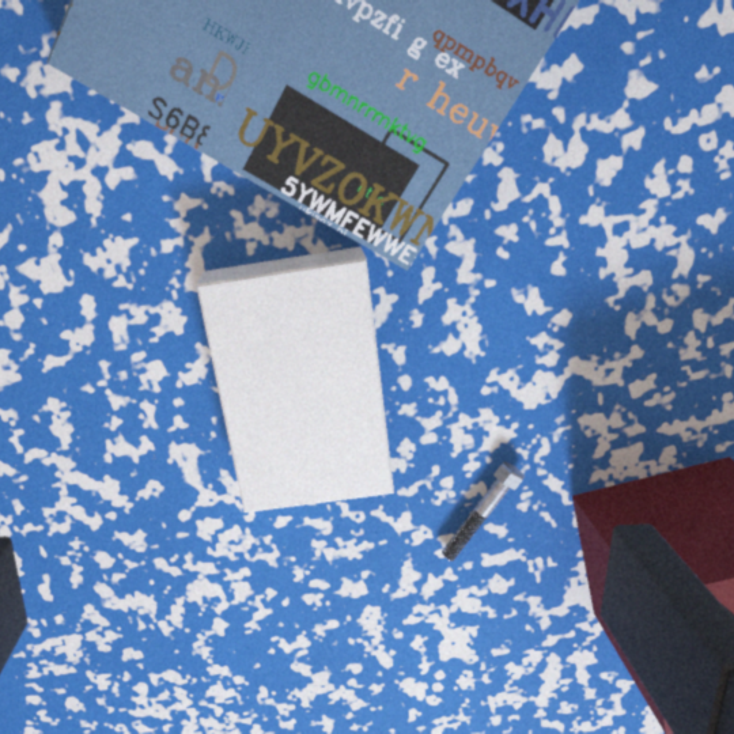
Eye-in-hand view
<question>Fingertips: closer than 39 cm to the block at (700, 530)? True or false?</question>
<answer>true</answer>
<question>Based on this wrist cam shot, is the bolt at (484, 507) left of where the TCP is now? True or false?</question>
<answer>false</answer>
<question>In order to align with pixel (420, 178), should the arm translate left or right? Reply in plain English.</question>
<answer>Pixel (420, 178) lies to the gripper's right.</answer>
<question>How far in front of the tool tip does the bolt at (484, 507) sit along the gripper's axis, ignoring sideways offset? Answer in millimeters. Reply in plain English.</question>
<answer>The forward offset of the bolt at (484, 507) from the gripper's fingertips along the gripper's pointing direction is 129 mm.</answer>
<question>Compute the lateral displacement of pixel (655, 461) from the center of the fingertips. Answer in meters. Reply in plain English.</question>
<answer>With respect to the gripper tips, the lateral displacement of pixel (655, 461) is 0.136 m right.</answer>
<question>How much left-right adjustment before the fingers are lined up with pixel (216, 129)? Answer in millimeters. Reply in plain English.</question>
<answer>The left/right gap between the gripper fingers and pixel (216, 129) measures 26 mm left.</answer>
